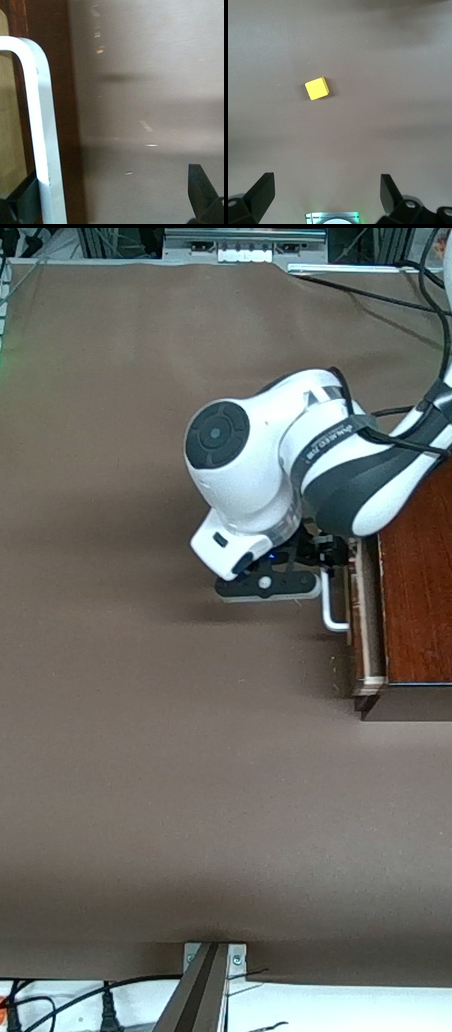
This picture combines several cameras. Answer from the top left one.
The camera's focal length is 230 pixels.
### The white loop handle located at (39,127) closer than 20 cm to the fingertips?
yes

